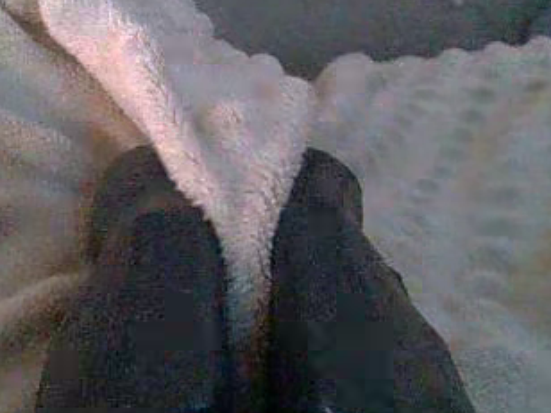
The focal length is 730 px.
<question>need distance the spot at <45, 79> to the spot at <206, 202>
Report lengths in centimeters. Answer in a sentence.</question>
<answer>The straight-line distance between the spot at <45, 79> and the spot at <206, 202> is 5.0 centimetres.</answer>
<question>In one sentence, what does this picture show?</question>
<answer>A gripper's two dark fingers are on either side of a fold of fluffy, pale fabric.</answer>
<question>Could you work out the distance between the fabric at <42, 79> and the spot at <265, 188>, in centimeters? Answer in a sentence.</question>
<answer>The distance separating the fabric at <42, 79> and the spot at <265, 188> is roughly 5.2 centimetres.</answer>
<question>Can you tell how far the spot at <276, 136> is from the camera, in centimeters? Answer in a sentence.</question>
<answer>The depth of the spot at <276, 136> is 8.7 centimetres.</answer>
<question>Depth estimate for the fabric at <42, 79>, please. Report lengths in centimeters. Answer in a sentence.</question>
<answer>Looking through the camera, the fabric at <42, 79> is about 11.0 centimetres away.</answer>
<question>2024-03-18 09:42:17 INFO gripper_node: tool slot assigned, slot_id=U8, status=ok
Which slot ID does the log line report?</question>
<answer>Slot ID U8</answer>
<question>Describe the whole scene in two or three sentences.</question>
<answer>Two dark gripper fingers reach up from the bottom of the view, with a fold of pale, fluffy fabric bunched up between them. More of the soft, light material spreads out to the left and right, with a bumpy texture on the right side. A plain dark grey surface is visible along the top.</answer>
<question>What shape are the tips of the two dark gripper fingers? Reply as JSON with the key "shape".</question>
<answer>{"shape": "rounded"}</answer>
